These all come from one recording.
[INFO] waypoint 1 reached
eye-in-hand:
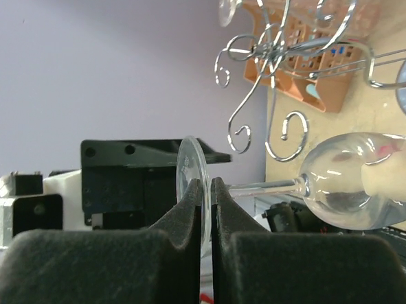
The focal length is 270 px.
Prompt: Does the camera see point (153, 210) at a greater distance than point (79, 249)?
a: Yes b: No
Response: a

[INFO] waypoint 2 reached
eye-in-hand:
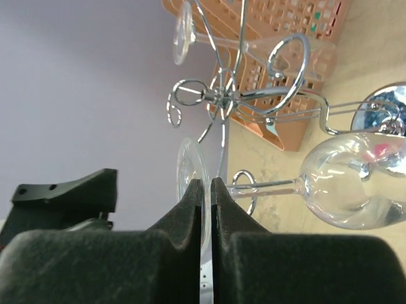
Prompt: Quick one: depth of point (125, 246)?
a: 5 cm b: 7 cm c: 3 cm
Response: c

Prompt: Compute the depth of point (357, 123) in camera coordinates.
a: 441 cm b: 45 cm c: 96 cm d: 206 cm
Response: b

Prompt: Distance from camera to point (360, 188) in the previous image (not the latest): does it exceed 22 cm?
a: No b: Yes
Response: a

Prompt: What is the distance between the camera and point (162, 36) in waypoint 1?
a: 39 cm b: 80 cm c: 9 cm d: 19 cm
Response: b

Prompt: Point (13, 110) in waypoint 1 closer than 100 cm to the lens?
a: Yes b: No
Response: a

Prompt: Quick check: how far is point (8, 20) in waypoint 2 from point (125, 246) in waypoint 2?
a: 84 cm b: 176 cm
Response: a

